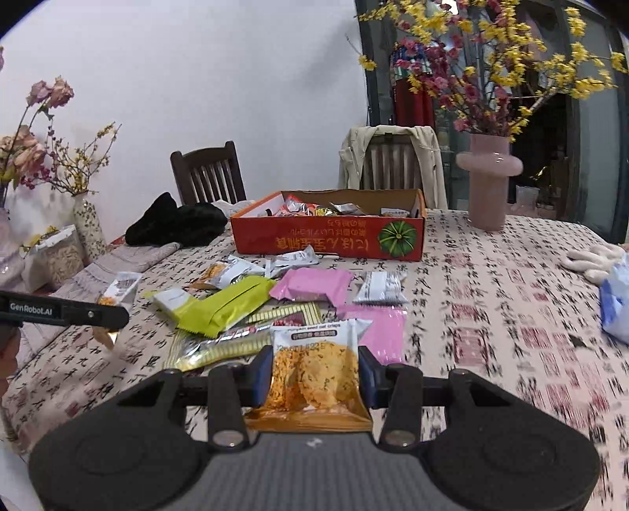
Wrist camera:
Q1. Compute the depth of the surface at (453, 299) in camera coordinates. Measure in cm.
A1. 33.0cm

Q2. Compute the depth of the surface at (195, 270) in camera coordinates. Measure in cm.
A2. 48.3cm

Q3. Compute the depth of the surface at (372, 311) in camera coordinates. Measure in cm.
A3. 28.8cm

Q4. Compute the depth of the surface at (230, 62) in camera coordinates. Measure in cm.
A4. 114.0cm

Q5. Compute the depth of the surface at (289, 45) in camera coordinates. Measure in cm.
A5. 148.3cm

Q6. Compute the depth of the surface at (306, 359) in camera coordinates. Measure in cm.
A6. 12.5cm

